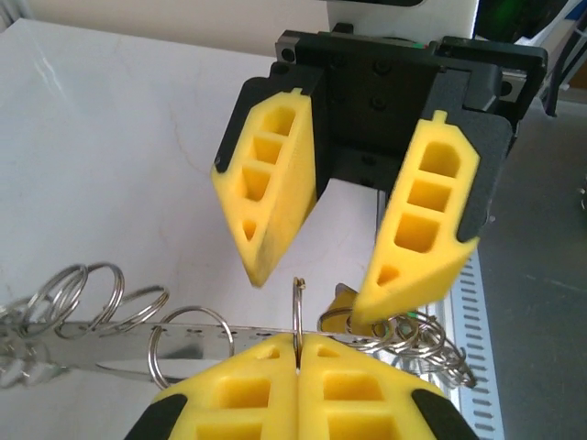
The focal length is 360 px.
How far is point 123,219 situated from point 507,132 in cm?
44.2

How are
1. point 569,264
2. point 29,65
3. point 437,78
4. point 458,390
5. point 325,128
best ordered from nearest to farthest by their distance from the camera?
point 437,78
point 325,128
point 458,390
point 569,264
point 29,65

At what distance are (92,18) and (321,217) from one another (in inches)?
24.52

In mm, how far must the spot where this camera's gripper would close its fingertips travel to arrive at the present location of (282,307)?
309

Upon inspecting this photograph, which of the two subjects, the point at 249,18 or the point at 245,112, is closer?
the point at 245,112

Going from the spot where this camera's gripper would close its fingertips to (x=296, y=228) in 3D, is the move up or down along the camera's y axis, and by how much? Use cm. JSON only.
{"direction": "up", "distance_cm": 3.1}

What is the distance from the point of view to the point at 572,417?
1.150 ft

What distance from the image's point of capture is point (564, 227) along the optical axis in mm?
484

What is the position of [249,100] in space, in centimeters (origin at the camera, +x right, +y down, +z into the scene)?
(-1.6, -4.2, 12.6)

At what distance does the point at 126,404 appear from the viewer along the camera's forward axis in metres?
0.332

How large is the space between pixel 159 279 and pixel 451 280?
0.366 metres

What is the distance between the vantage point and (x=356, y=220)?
18.49 inches

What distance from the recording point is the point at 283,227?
0.419 feet

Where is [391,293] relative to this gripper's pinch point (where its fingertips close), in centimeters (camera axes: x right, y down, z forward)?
(2.4, -1.5, 0.2)

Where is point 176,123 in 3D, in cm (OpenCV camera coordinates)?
(-18.1, -14.8, 55.3)

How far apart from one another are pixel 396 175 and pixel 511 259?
0.378 metres

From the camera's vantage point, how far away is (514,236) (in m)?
0.471

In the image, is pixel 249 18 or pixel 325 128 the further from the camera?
pixel 249 18

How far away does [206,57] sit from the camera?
2.152 ft

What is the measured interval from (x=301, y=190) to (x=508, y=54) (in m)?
0.083

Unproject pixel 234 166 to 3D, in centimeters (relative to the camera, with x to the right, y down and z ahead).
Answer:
(-2.0, -1.7, 11.8)

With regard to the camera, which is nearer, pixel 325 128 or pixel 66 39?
pixel 325 128

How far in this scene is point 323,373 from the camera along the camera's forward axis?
0.071 m

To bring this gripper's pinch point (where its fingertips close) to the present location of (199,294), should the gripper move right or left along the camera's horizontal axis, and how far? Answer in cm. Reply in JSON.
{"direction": "left", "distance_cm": 10.6}

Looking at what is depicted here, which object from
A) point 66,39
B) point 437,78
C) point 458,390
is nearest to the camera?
point 437,78

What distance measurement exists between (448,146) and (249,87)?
7.0 cm

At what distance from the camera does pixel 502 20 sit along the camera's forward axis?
199 mm
